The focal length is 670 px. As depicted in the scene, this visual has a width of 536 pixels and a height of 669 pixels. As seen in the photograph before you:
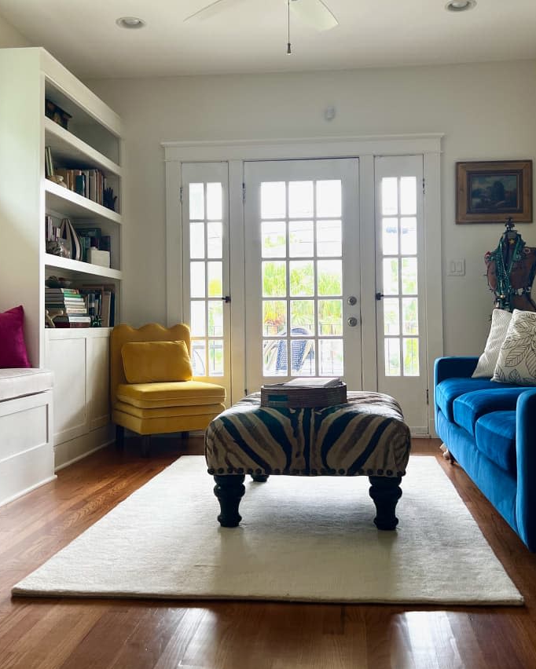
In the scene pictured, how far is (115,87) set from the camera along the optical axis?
534 centimetres

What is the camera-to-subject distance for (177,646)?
1729 millimetres

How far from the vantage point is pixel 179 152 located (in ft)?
17.2

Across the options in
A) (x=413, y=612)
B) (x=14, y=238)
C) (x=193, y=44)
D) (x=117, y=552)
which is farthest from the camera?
(x=193, y=44)

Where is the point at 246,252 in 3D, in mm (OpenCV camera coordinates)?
(-167, -636, 5185)

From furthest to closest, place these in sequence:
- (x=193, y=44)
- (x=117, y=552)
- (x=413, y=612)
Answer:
(x=193, y=44) > (x=117, y=552) > (x=413, y=612)

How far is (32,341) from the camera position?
148 inches

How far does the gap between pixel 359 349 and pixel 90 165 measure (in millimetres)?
2455

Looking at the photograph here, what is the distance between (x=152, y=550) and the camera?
2.44m

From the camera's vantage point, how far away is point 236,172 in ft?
17.0

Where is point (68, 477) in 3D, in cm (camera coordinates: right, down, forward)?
(-114, 81, 384)

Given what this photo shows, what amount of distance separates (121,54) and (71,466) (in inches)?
115

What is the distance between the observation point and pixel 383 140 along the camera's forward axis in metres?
5.06

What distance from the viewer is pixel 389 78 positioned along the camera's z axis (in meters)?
5.09

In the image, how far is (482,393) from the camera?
3065mm

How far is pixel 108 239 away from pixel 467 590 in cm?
404

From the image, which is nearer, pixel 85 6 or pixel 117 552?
pixel 117 552

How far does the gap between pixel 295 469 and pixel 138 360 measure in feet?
7.98

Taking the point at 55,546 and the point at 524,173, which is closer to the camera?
the point at 55,546

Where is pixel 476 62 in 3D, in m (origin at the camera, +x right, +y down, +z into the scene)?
(1.57, -2.05, 5.01)

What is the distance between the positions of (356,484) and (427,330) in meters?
1.90

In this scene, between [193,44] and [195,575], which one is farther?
[193,44]

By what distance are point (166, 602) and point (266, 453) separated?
0.72 meters
